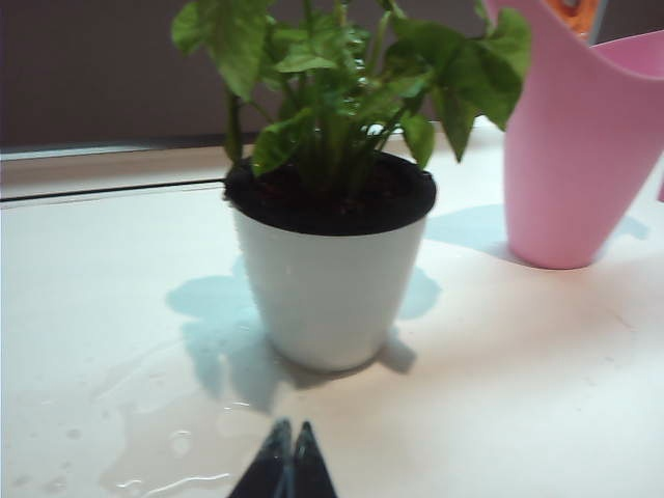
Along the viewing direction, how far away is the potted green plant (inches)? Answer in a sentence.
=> From the lens, the potted green plant is about 10.5 in away.
